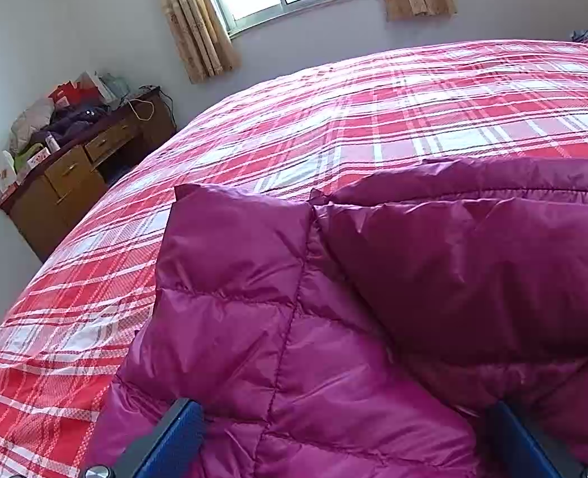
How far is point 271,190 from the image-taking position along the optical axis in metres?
0.327

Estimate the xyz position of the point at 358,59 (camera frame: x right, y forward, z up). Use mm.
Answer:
(189, 1045, 613)

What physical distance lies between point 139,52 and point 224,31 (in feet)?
2.241

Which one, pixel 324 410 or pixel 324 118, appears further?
pixel 324 118

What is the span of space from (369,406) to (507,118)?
0.342 meters

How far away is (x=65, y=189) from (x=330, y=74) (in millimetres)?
1372

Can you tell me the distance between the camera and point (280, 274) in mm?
117

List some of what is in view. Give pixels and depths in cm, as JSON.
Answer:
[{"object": "cluttered wooden desk", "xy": [77, 166], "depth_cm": 154.3}]

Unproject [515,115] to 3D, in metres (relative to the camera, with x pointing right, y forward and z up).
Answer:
(0.227, 0.302, 0.145)

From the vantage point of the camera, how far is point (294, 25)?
5.991 ft

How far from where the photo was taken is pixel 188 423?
0.089 metres

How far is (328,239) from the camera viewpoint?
0.396 feet

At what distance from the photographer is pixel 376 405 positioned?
8.4 centimetres

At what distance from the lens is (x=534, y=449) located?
2.27 inches

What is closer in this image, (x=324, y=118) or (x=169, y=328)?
(x=169, y=328)

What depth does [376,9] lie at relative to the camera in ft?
5.432

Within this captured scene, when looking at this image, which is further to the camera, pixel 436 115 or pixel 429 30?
pixel 429 30
